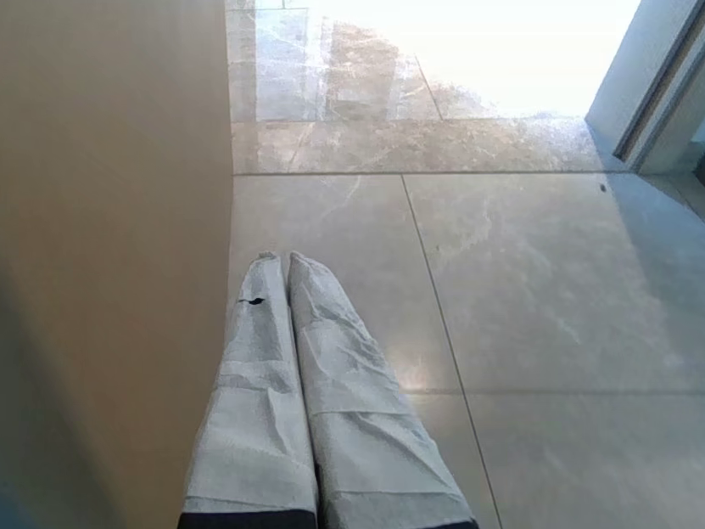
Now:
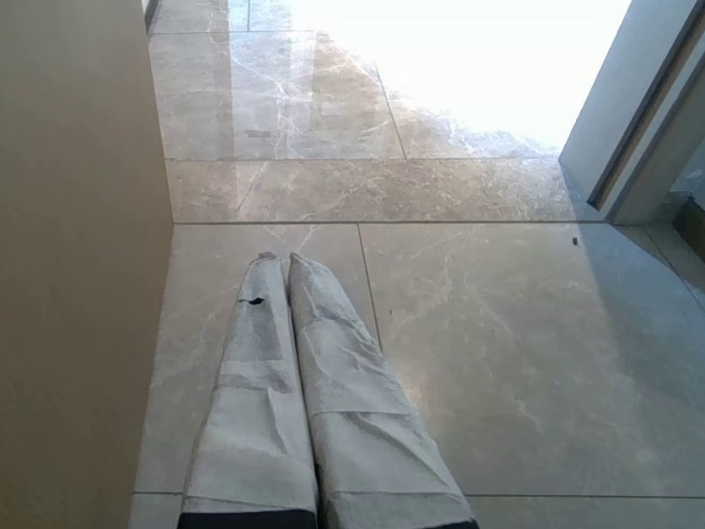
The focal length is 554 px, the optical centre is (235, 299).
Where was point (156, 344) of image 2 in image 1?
[228, 273]
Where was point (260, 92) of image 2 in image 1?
[301, 62]
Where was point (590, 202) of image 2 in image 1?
[616, 154]
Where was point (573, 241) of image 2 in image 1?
[601, 188]
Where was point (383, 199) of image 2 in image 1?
[424, 154]
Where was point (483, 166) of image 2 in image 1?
[514, 125]
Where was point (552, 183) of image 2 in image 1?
[580, 139]
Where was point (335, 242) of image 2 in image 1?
[382, 189]
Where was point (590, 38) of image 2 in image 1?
[610, 12]
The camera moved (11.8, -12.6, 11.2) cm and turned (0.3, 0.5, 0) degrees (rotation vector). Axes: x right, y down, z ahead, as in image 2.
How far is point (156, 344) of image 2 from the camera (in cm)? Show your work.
Same point in image 1: (228, 273)
Lens distortion: small
Corrected for the turn = (228, 273) rotated by (-0.3, -0.5, 0) degrees = (223, 276)
Shift in y = 276 − 344 = -68 px
Pixels from centre = 276 − 299 = -23 px
Depth = (focal length × move down − pixels from centre × move ahead) ÷ shift = (554 × (-12.6) − (-23) × 11.2) ÷ (-68) = (-6980.4 − (-257.6)) ÷ (-68) = -6722.8 ÷ (-68) = 98.9 cm
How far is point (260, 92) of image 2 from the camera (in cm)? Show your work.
Same point in image 1: (301, 62)
Lens distortion: small
Corrected for the turn = (301, 62) rotated by (-0.3, -0.5, 0) degrees = (296, 66)
Shift in x = 296 − 260 = 36 px
Pixels from centre = 296 − 235 = 61 px
Depth = (focal length × move right − pixels from centre × move ahead) ÷ shift = (554 × 11.8 − 61 × 11.2) ÷ 36 = (6537.2 − 683.2) ÷ 36 = 5854 ÷ 36 = 162.6 cm
